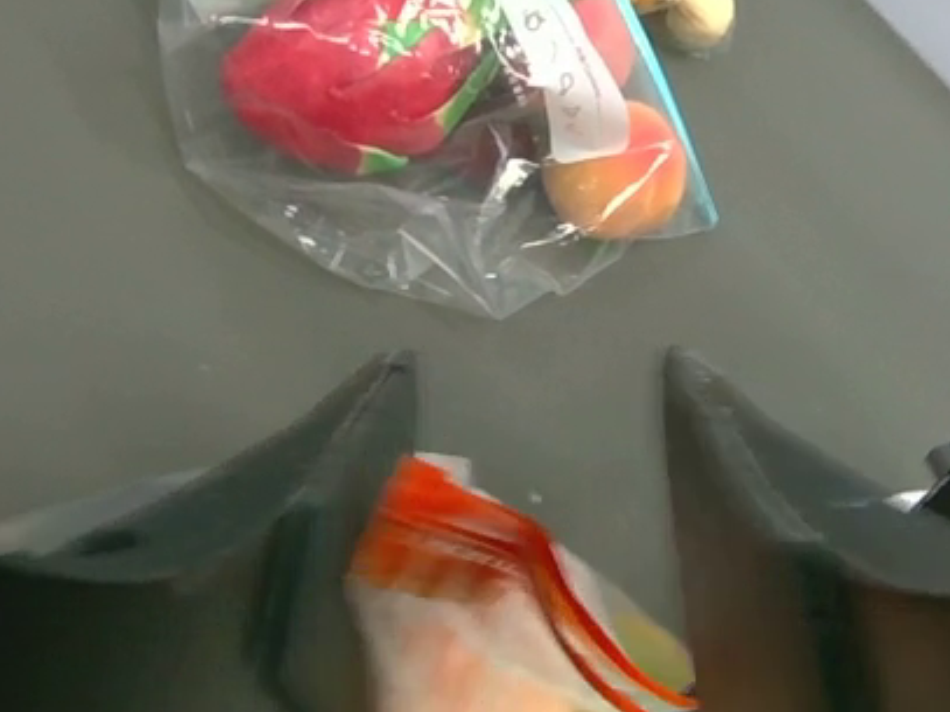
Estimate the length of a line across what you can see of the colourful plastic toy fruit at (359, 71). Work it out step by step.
Real size ≈ 9.1 cm
Endpoints: (272, 141), (429, 16)
Size in pixels = √((429 − 272)² + (141 − 16)²) = 201 px
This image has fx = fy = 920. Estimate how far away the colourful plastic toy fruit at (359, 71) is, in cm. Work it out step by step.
Depth = focal length × real size ÷ size in pixels = 920 × 9.1 ÷ 201 = 41.7 cm
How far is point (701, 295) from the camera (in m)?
0.518
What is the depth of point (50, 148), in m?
0.415
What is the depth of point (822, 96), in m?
0.656
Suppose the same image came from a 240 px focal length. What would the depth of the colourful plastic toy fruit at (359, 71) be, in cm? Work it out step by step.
Depth = focal length × real size ÷ size in pixels = 240 × 9.1 ÷ 201 = 10.9 cm
